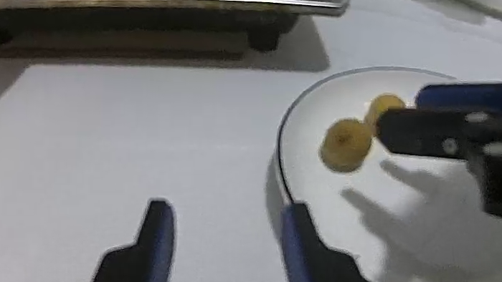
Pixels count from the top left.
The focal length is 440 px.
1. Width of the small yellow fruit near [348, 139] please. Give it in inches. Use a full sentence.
The span of the small yellow fruit near [348, 139] from edge to edge is 0.9 inches.
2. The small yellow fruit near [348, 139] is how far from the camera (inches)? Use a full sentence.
Relative to the camera, the small yellow fruit near [348, 139] sits at a depth of 8.1 inches.
